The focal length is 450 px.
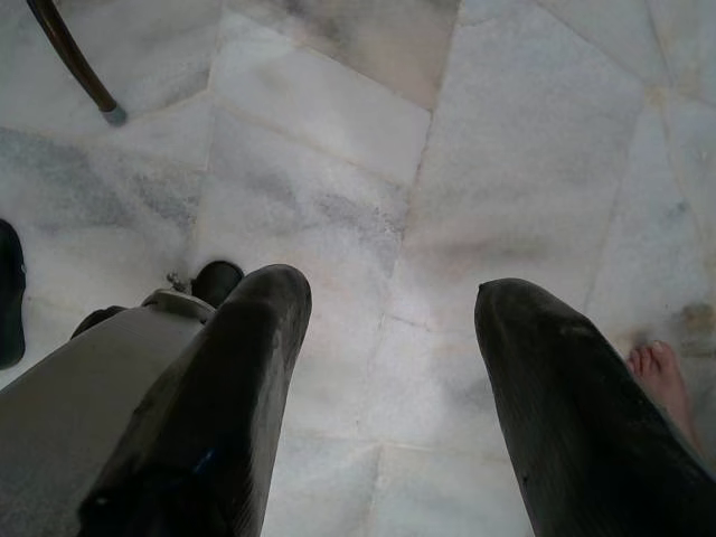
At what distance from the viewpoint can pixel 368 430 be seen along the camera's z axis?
678 mm

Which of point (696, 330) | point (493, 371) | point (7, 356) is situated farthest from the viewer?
point (696, 330)

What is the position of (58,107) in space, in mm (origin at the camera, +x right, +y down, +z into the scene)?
(-380, -196, 573)

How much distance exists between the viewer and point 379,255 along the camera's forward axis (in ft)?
2.14

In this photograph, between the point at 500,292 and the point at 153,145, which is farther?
the point at 153,145

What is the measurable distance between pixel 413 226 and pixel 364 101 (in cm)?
18.8

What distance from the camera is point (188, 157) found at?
1.969 feet

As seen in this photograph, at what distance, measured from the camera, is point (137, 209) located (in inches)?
23.48

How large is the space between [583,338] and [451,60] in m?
0.66

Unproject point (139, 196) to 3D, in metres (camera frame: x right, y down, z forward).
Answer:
(-0.288, -0.088, 0.595)

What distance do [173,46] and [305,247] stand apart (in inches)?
12.30

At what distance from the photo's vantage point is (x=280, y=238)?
0.63 m

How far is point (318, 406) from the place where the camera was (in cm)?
66.3

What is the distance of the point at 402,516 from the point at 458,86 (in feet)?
2.14

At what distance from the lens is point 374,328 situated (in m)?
0.66

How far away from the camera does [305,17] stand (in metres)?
0.61

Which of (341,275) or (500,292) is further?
(341,275)

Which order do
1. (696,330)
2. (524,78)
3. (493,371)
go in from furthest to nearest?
(696,330) → (524,78) → (493,371)

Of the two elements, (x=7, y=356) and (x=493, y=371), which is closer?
(x=493, y=371)

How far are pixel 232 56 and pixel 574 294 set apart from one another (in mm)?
612

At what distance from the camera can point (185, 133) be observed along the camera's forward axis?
1.959 ft

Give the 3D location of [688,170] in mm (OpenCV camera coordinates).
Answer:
(531, -148, 727)

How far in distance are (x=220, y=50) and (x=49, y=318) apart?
418 mm
